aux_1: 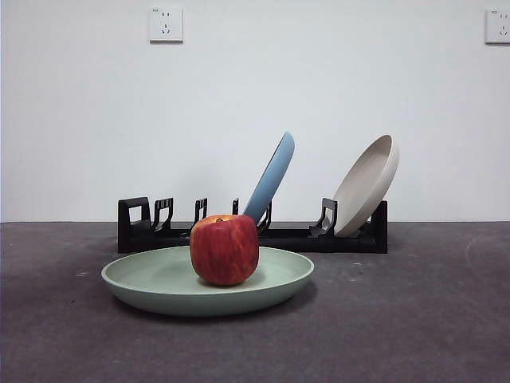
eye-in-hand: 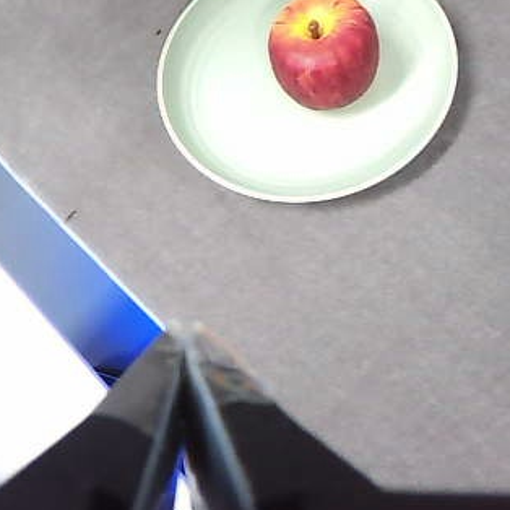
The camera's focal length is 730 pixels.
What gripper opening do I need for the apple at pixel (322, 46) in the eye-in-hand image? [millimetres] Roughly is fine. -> 75
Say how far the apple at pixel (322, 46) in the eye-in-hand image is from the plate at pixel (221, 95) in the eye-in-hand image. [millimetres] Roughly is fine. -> 101
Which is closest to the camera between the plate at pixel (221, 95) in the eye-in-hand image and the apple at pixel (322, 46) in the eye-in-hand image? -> apple
